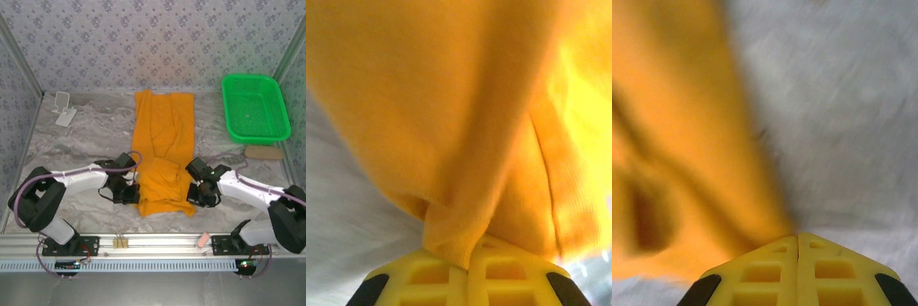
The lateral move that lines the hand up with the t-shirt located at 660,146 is 5.2 centimetres to the left.
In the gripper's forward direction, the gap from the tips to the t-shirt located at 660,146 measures 1.7 centimetres.
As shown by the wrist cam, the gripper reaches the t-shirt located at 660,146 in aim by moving up.
